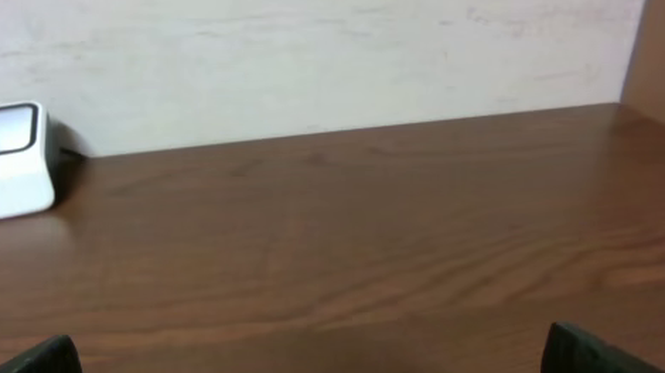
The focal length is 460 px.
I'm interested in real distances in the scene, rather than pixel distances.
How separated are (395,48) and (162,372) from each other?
1.468 ft

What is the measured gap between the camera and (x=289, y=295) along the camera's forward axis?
339 millimetres

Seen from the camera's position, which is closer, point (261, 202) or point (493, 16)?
point (261, 202)

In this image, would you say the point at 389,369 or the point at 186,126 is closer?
the point at 389,369

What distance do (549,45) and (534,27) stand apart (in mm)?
35

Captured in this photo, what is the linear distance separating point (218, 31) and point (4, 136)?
258mm

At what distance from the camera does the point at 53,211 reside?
455 mm

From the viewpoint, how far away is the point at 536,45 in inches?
23.57

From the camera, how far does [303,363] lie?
11.20 inches

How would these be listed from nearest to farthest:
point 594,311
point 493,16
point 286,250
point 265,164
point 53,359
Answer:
point 53,359 → point 594,311 → point 286,250 → point 265,164 → point 493,16

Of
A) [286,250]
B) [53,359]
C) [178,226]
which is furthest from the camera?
[178,226]

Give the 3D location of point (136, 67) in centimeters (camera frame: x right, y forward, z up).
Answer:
(-23.2, 53.1, 14.1)

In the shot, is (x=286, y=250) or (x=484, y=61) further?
(x=484, y=61)

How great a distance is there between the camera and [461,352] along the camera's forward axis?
0.952ft

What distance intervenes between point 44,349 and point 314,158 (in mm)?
461

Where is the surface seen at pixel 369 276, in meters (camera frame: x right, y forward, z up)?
(0.028, 0.356, -0.070)

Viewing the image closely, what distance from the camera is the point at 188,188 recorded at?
48.6 cm

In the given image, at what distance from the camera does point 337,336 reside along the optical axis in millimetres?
304

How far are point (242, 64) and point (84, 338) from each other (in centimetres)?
35.8

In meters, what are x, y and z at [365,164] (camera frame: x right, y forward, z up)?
(0.036, 0.520, 0.024)

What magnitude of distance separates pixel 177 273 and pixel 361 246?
0.505 ft

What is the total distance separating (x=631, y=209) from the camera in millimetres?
424

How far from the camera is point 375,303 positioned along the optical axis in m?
0.331
